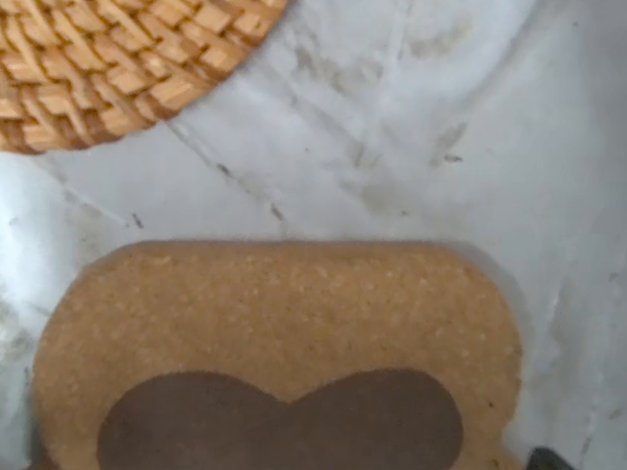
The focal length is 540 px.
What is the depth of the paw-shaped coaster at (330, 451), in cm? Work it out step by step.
True size ≈ 8.7 cm
Opposite edges: (45, 451), (504, 451)
Size in pixels = 504 - 45 = 459 px
Distance from the camera = focal length * true size / size in pixels = 540 * 8.7 / 459 = 10.2 cm
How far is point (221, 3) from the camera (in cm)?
8.4
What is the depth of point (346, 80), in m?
0.094
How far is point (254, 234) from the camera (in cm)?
9.9
